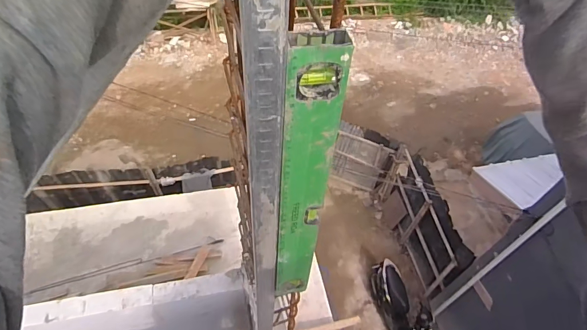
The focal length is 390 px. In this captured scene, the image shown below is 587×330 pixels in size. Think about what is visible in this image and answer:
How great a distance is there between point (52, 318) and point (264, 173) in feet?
4.682

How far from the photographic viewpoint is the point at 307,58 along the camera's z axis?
0.324m

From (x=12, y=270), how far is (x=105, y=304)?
1.482 metres

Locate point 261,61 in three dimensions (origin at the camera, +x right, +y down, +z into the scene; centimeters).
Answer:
(-2.6, -8.5, 31.7)

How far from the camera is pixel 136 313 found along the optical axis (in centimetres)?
163.0

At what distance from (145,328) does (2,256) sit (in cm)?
174.7

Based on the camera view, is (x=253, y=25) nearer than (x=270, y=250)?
Yes

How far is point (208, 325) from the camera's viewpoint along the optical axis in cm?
244.6

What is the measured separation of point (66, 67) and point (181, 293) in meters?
1.432

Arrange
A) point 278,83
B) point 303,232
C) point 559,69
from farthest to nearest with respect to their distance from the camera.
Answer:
point 303,232 > point 278,83 > point 559,69

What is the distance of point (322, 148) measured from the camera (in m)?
0.418

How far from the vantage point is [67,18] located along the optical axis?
18.5 centimetres

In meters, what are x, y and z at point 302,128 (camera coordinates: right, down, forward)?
(0.009, -0.037, 0.387)

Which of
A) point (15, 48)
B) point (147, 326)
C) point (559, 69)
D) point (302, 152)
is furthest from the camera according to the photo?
point (147, 326)

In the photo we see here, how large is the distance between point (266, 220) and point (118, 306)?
1.210 meters

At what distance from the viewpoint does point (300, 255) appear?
618mm

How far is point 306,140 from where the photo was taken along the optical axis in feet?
1.322

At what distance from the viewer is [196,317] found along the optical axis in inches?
94.22

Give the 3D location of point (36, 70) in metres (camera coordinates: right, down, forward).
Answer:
(-0.119, -0.043, 0.181)

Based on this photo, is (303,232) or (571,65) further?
(303,232)

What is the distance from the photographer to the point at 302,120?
14.94 inches

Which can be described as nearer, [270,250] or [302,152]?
[302,152]

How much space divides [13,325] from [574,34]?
1.005 ft
